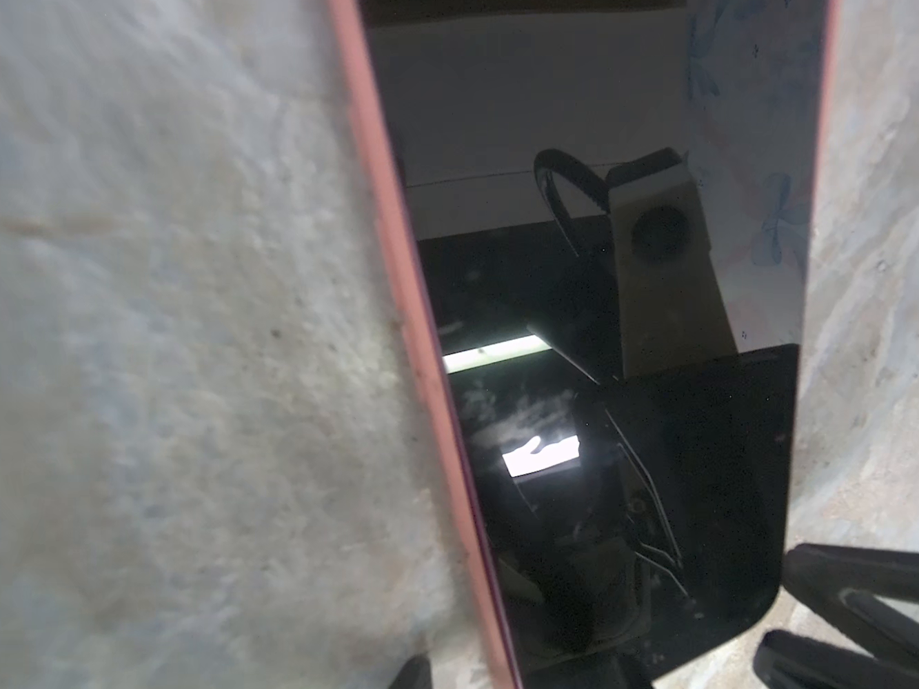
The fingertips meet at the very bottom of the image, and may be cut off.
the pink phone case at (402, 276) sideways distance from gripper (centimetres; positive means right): -1.7
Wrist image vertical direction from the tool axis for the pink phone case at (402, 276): up
